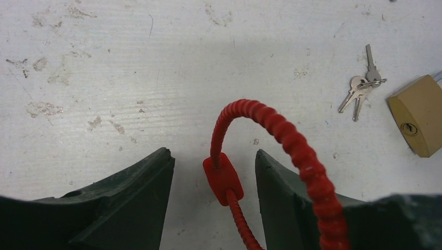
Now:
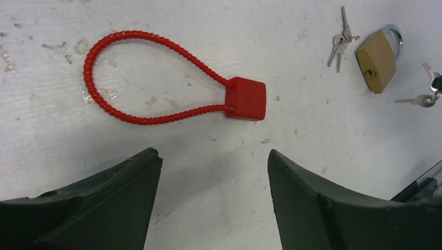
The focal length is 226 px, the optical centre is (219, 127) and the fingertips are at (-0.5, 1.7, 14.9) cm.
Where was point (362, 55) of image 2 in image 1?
[395, 104]
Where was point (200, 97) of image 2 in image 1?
[151, 125]
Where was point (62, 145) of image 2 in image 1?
out of view
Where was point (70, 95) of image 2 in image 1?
[17, 105]
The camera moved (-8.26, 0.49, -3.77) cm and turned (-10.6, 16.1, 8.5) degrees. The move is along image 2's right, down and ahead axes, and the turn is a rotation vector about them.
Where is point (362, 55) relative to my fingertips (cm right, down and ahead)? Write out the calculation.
In image 1: (395, 104)
Lens distortion: small
With the camera's turn undone = (395, 104) rotated by (10.6, -16.1, -8.5) degrees = (307, 48)
Disparity in x = 307 - 362 = -55 px
Pixels from centre = 307 - 219 = 88 px
Depth = (focal length × move right - pixels from centre × move ahead) / disparity = (226 × (-8.26) - 88 × (-3.77)) / (-55) = (-1866.76 - (-331.76)) / (-55) = -1535 / (-55) = 27.9 cm
Right of the camera ≈ 17.8 cm
Down from the camera ≈ -9.1 cm
Offset = (right, down, depth) - fingertips = (17.8, -9.1, 27.9) - (-0.5, 1.7, 14.9) = (18.3, -10.8, 13.0) cm
Between the fingers? no
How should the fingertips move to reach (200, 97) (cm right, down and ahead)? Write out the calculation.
In image 1: (151, 125)
Lens distortion: small
With the camera's turn undone = (151, 125) rotated by (10.6, -16.1, -8.5) degrees = (68, 96)
Disparity in x = 68 - 200 = -132 px
Pixels from centre = 68 - 219 = -151 px
Depth = (focal length × move right - pixels from centre × move ahead) / disparity = (226 × (-8.26) - (-151) × (-3.77)) / (-132) = (-1866.76 - 569.27) / (-132) = -2436.03 / (-132) = 18.5 cm
Right of the camera = (x - centre x) × depth / focal length = (200 - 219) × 18.5 / 226 = -1.6 cm
Down from the camera = (y - centre y) × depth / focal length = (97 - 127) × 18.5 / 226 = -2.5 cm
Offset = (right, down, depth) - fingertips = (-1.6, -2.5, 18.5) - (-0.5, 1.7, 14.9) = (-1.1, -4.2, 3.6) cm
Between the fingers? no
